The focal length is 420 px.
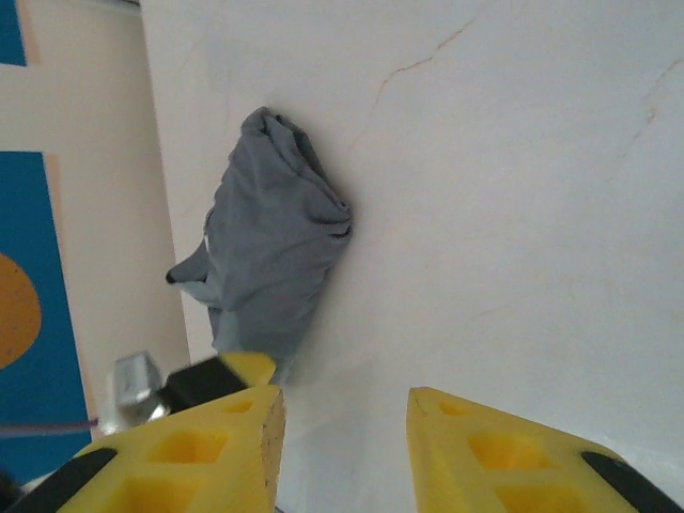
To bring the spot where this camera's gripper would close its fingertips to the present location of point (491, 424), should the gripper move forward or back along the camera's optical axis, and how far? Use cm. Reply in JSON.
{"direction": "back", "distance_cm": 2.1}

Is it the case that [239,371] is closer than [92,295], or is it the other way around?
[239,371]

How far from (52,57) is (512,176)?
0.61 m

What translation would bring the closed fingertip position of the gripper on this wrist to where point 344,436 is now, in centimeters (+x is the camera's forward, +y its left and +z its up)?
(27.3, -0.3, -12.4)

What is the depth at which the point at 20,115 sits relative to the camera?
52.3 centimetres

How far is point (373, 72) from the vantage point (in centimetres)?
28.9

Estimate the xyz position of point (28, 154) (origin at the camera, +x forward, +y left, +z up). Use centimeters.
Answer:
(52.7, 39.5, 12.9)

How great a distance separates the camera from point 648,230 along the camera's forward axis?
0.19 metres

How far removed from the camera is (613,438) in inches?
8.27

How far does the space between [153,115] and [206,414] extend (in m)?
0.66

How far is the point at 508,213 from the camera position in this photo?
23.4cm

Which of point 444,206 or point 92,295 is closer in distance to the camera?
point 444,206

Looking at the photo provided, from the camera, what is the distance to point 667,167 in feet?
0.59

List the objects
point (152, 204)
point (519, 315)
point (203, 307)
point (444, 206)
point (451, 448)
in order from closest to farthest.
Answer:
point (451, 448) < point (519, 315) < point (444, 206) < point (203, 307) < point (152, 204)

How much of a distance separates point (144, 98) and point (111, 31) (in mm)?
98

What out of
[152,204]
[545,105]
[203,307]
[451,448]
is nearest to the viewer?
[451,448]

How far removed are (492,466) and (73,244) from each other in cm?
61.9

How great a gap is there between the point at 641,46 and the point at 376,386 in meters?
0.26

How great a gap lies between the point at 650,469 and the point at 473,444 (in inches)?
7.68

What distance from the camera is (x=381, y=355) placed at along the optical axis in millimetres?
321

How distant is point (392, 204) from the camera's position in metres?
0.29

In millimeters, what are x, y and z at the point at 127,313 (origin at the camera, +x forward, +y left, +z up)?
(598, 304, -82)

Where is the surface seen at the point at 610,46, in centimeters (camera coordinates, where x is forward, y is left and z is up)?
(19.0, -12.4, 9.6)

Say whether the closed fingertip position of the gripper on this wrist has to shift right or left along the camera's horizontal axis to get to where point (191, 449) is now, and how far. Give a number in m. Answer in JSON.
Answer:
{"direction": "left", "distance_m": 0.027}

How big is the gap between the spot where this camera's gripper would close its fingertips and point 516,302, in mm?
174

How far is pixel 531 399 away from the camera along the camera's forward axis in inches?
9.39

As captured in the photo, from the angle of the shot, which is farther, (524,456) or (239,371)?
(239,371)
